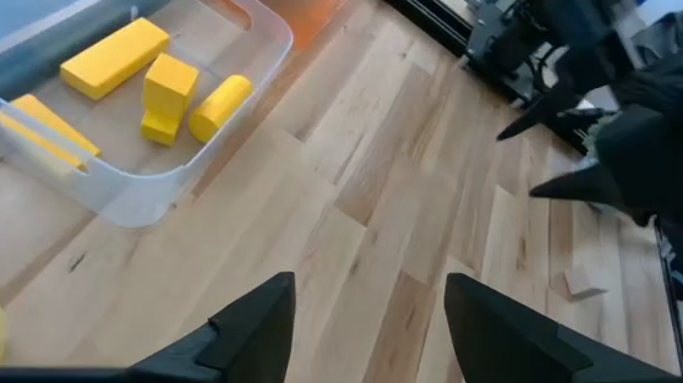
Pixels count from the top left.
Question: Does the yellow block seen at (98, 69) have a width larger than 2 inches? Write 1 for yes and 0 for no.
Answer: 0

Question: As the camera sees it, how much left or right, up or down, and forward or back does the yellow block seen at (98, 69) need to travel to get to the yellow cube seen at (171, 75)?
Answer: 2.4 inches right / 0.3 inches down / 0.4 inches back.

